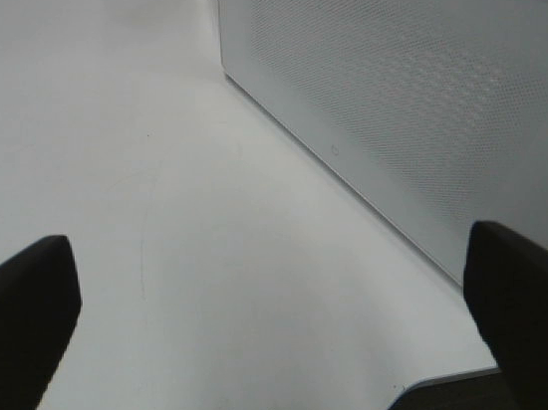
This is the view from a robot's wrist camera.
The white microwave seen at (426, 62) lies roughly 20.6 cm from the fingertips.
